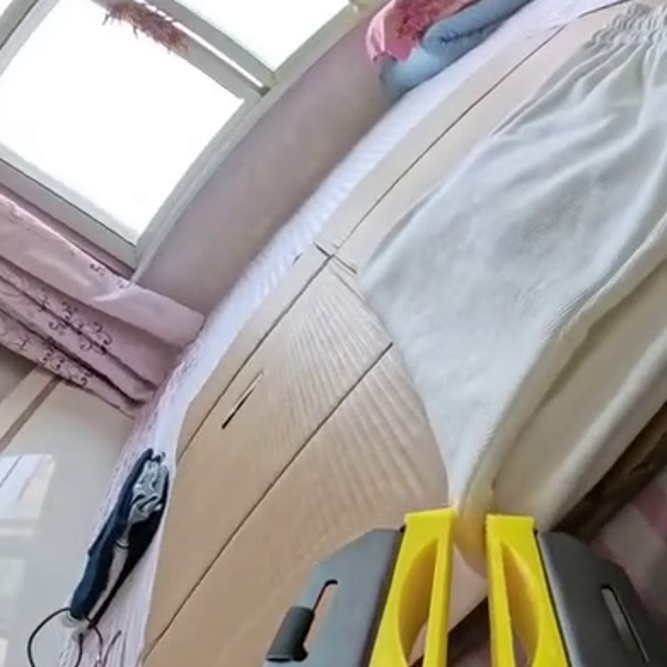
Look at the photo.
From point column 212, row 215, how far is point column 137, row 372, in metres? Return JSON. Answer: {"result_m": 0.85}
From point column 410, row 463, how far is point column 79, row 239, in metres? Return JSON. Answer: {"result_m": 2.79}
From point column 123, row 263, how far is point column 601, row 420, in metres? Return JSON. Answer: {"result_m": 2.84}
